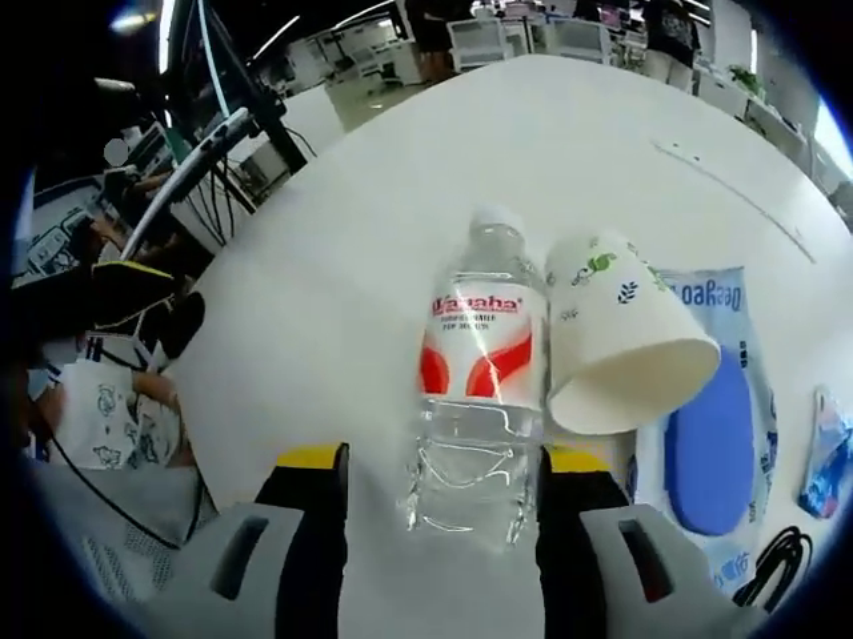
Operator: Sweeping across the picture rightward, which of the bottle at <496, 405> or the white paper cup gets touched last?
Robot: the white paper cup
Operator: Would 'it's to the right of the white paper cup' be a correct hint for locating the bottle at <496, 405> in this photo?
Robot: no
